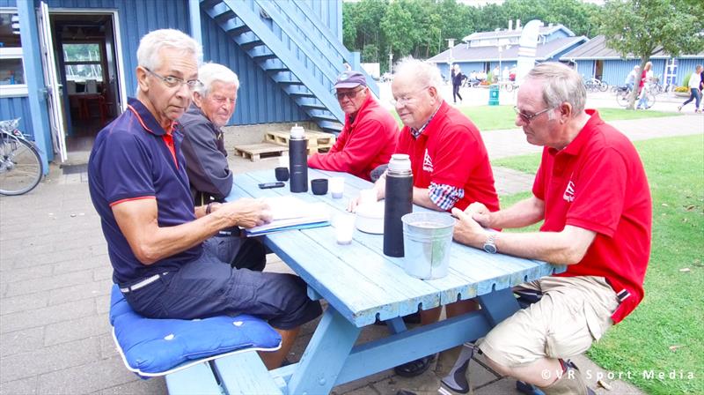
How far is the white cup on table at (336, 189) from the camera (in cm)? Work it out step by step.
Edges: (336, 176), (336, 198)
Real size parallel to the image plane ≈ 12.5 cm
Size in the image = 198 - 176 = 22 px
Focal length ≈ 520 px
Depth = focal length · real size / size in the image = 520 · 12.5 / 22 = 295.5 cm
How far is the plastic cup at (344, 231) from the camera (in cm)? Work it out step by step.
Edges: (344, 213), (344, 244)
Real size parallel to the image plane ≈ 12.7 cm
Size in the image = 244 - 213 = 31 px
Depth = focal length · real size / size in the image = 520 · 12.7 / 31 = 213.0 cm
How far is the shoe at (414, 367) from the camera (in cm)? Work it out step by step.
Edges: (393, 371), (434, 357)
Real size parallel to the image plane ≈ 22.3 cm
Size in the image = √((434 - 393)² + (371 - 357)²) = 43 px
Depth = focal length · real size / size in the image = 520 · 22.3 / 43 = 269.7 cm
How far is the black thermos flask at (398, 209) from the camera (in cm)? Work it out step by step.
Edges: (400, 153), (396, 257)
Real size parallel to the image plane ≈ 37.7 cm
Size in the image = √((400 - 396)² + (257 - 153)²) = 104 px
Depth = focal length · real size / size in the image = 520 · 37.7 / 104 = 188.5 cm
